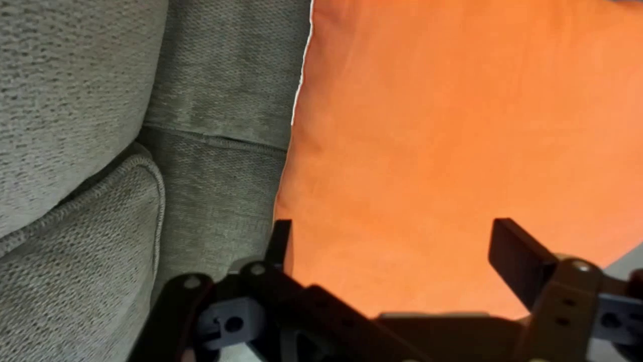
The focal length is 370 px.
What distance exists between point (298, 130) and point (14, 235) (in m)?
0.186

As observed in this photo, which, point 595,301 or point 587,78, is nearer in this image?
point 595,301

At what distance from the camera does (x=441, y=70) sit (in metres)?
0.231

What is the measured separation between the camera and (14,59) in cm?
14.2

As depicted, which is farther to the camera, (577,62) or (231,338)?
(577,62)

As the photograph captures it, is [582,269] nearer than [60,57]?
Yes

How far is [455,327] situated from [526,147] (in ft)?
0.680

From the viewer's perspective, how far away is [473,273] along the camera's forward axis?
1.015 ft

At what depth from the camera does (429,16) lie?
0.216 meters

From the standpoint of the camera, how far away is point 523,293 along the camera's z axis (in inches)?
5.29

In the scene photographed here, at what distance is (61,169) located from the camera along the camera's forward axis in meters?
0.203

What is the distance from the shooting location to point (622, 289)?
0.366 ft

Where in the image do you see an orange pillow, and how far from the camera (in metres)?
(452, 140), 0.252 metres

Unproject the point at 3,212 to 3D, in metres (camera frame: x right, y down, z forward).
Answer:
(-0.157, 0.014, 0.181)

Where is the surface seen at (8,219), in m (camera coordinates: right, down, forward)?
(-0.163, 0.018, 0.190)

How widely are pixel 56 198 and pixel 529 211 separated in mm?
323

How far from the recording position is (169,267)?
45.1 centimetres

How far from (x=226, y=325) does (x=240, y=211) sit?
31.5cm
